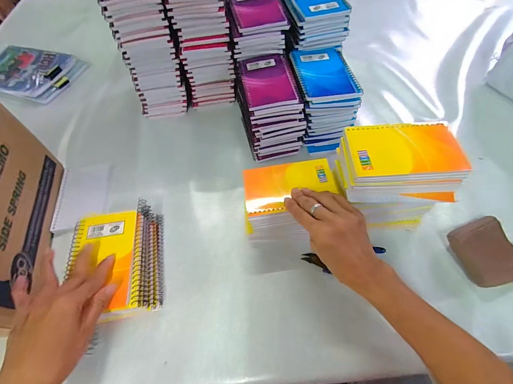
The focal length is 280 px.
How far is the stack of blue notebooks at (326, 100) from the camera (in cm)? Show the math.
Edge pixels: (317, 49), (334, 150)
Physical size ≈ 19.1 cm
Apparent size = √((334 − 317)² + (150 − 49)²) = 102 px
Depth = focal length × physical size / apparent size = 280 × 19.1 / 102 = 52.4 cm
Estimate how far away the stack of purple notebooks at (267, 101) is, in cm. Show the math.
Edge pixels: (259, 56), (284, 156)
Physical size ≈ 19.3 cm
Apparent size = √((284 − 259)² + (156 − 56)²) = 103 px
Depth = focal length × physical size / apparent size = 280 × 19.3 / 103 = 52.5 cm
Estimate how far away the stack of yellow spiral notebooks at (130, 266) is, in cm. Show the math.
Edge pixels: (108, 213), (108, 321)
Physical size ≈ 15.3 cm
Apparent size = 321 − 213 = 108 px
Depth = focal length × physical size / apparent size = 280 × 15.3 / 108 = 39.7 cm
